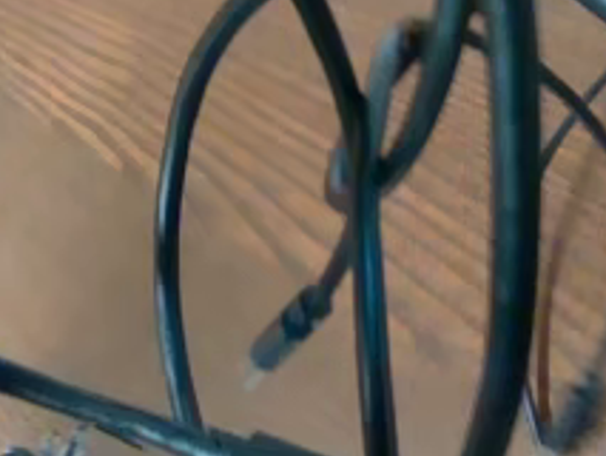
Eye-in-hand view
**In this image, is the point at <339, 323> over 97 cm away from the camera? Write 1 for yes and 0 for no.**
0

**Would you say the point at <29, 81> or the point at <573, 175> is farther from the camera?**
point at <29, 81>

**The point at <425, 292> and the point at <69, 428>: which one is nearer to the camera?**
point at <425, 292>

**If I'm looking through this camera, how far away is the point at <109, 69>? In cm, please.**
59.3

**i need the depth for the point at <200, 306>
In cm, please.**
47.8

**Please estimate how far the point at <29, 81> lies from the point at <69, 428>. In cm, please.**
25.5

